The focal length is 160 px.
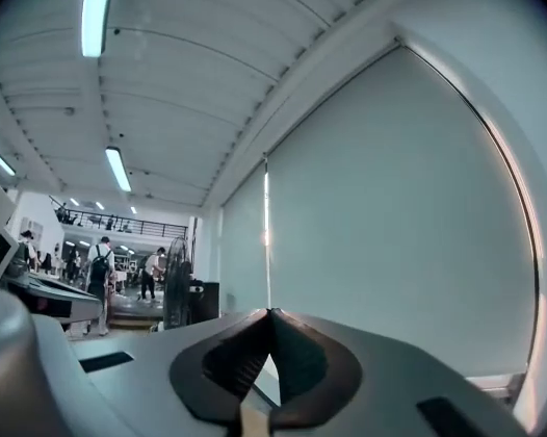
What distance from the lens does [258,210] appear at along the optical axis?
2286 millimetres

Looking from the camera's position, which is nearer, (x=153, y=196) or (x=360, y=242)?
(x=360, y=242)

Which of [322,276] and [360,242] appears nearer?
[360,242]

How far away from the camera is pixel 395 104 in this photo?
2.807 feet

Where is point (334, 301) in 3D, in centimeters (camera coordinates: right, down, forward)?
(46.4, 61.9, 105.7)

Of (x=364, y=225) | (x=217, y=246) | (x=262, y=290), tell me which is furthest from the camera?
(x=217, y=246)

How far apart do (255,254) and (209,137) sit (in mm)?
2075

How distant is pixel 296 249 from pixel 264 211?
2.699 ft

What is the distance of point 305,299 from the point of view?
4.239 ft

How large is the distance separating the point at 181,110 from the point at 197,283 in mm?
2341

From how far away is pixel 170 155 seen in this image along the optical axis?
2651 mm

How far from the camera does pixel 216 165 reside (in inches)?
123.30

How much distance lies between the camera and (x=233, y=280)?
267.0cm

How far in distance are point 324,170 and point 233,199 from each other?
2.348 metres

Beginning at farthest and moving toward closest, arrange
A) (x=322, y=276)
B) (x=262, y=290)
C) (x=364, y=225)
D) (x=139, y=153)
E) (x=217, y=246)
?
(x=217, y=246) → (x=139, y=153) → (x=262, y=290) → (x=322, y=276) → (x=364, y=225)

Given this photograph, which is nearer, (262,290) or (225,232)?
(262,290)

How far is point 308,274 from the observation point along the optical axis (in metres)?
1.320

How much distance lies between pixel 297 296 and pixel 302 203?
2.949 feet

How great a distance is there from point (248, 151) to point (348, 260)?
2169 mm

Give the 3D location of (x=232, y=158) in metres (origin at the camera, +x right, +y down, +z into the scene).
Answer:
(-0.720, -1.065, 2.661)

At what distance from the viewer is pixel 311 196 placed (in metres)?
1.463

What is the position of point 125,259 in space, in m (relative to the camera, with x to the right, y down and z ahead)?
(-6.447, 1.687, 5.140)

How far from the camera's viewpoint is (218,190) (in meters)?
3.545
